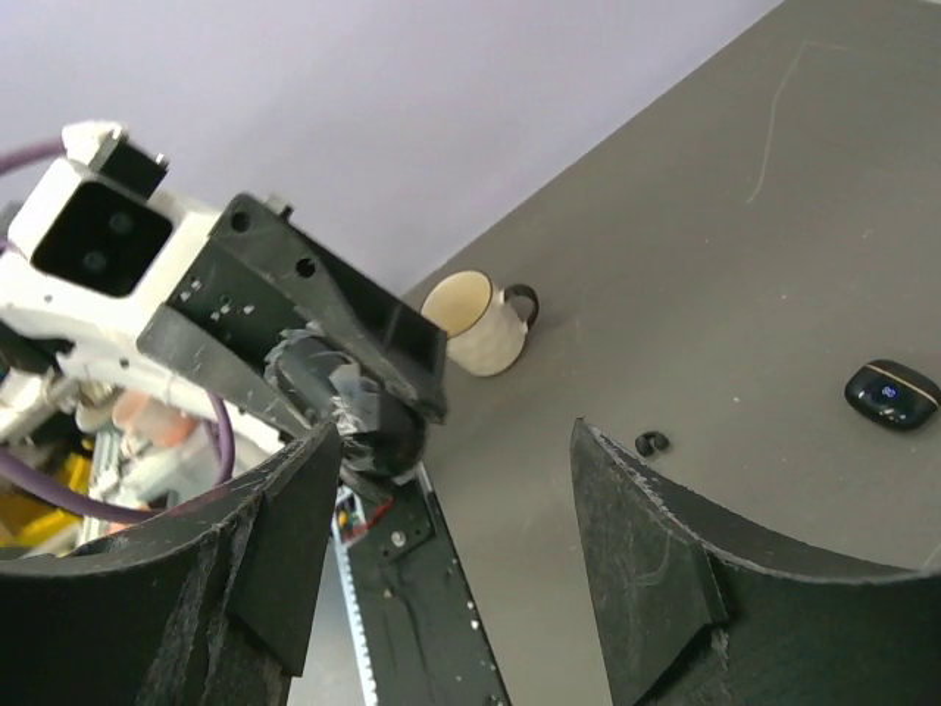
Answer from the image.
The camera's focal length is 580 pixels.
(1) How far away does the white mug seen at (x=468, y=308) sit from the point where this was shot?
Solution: roughly 60.4 cm
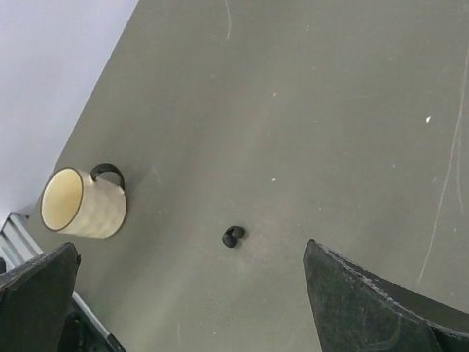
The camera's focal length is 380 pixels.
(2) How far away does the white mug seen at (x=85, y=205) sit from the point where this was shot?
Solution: roughly 48.8 cm
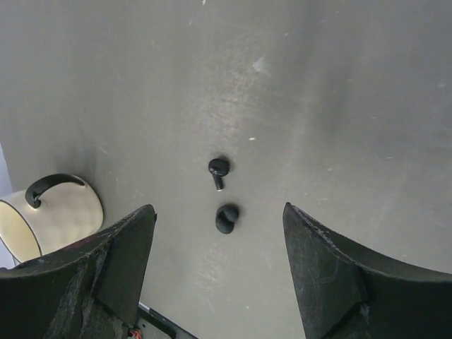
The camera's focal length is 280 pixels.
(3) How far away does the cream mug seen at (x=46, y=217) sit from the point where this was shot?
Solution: roughly 28.9 cm
